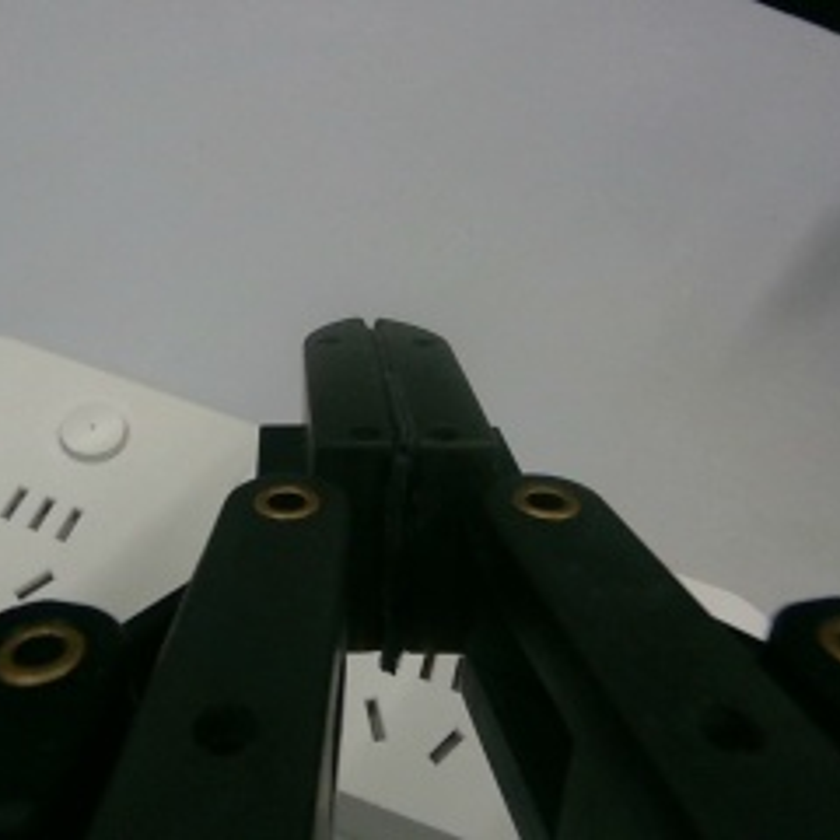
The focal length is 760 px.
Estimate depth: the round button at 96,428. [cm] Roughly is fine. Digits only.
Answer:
17
